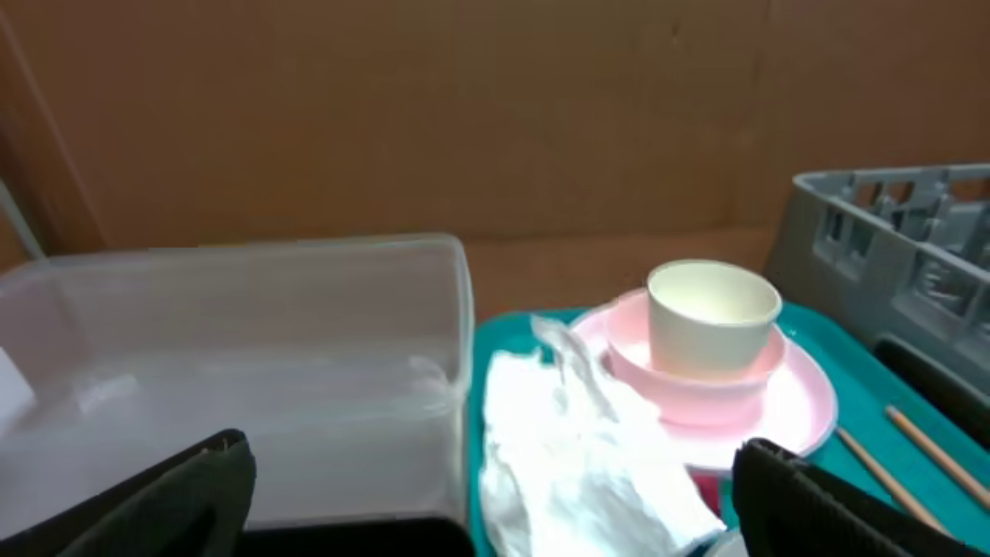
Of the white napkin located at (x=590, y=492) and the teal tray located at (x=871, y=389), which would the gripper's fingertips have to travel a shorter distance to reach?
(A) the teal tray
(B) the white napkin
(B)
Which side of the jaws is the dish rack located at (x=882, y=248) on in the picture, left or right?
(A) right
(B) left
(A)
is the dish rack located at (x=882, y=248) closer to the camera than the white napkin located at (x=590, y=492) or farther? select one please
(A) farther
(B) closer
(A)
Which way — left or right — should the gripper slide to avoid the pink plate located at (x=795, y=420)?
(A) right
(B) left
(B)
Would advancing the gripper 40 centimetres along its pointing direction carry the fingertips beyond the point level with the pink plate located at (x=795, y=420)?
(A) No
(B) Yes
(B)
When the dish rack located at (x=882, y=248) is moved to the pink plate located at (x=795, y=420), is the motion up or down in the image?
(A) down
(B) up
(A)
